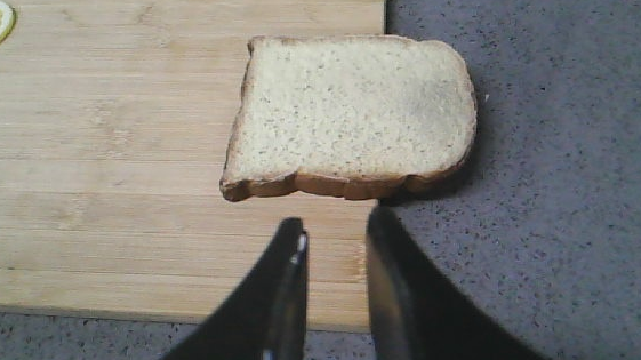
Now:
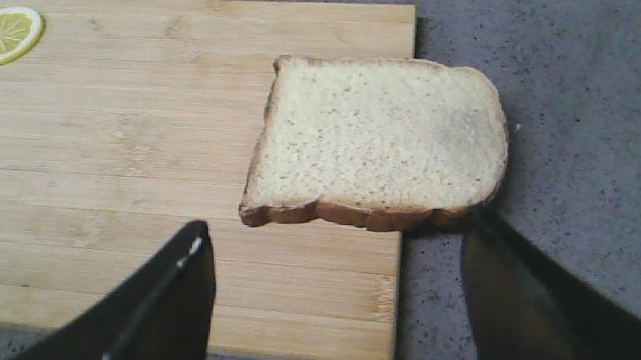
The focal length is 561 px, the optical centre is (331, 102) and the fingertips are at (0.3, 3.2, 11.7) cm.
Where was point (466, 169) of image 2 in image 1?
[437, 137]
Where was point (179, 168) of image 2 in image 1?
[159, 149]
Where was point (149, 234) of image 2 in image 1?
[132, 214]
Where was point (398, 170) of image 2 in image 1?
[372, 141]
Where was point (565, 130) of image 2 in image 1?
[531, 99]
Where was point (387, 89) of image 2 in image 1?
[360, 65]
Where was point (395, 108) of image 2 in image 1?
[368, 82]
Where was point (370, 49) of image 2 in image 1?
[342, 28]
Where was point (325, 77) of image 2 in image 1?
[298, 55]
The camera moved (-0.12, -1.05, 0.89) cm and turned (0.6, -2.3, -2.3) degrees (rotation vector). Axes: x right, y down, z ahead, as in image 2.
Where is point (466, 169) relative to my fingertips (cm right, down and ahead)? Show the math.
Same point in image 1: (437, 137)
Lens distortion: small
Corrected for the turn = (437, 137) rotated by (-0.6, 2.3, 2.3) degrees = (459, 148)
Disparity in y = 148 − 169 = -21 px
Pixels from centre = 148 − 102 = 46 px
Depth = (focal length × move down − pixels from centre × move ahead) / disparity = (561 × (-1.05) − 46 × 0.89) / (-21) = (-589.05 − 40.94) / (-21) = -629.99 / (-21) = 30.0 cm
Right of the camera = (x − centre x) × depth / focal length = (466 − 331) × 30.0 / 561 = 7.2 cm
Down from the camera = (y − centre y) × depth / focal length = (169 − 102) × 30.0 / 561 = 3.6 cm
Offset = (right, down, depth) − fingertips = (7.2, 3.6, 30.0) − (0.3, 3.2, 11.7) = (6.9, 0.4, 18.3) cm
If I closed now, would that point be between the fingertips? no
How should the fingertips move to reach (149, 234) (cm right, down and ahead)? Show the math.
Same point in image 1: (132, 214)
Lens distortion: small
Corrected for the turn = (132, 214) rotated by (-0.6, 2.3, 2.3) degrees = (152, 211)
Disparity in y = 211 − 234 = -23 px
Pixels from centre = 211 − 102 = 109 px
Depth = (focal length × move down − pixels from centre × move ahead) / disparity = (561 × (-1.05) − 109 × 0.89) / (-23) = (-589.05 − 97.01) / (-23) = -686.06 / (-23) = 29.8 cm
Right of the camera = (x − centre x) × depth / focal length = (149 − 331) × 29.8 / 561 = -9.7 cm
Down from the camera = (y − centre y) × depth / focal length = (234 − 102) × 29.8 / 561 = 7.0 cm
Offset = (right, down, depth) − fingertips = (-9.7, 7.0, 29.8) − (0.3, 3.2, 11.7) = (-10.0, 3.8, 18.1) cm
If I closed now, would that point be between the fingertips? no
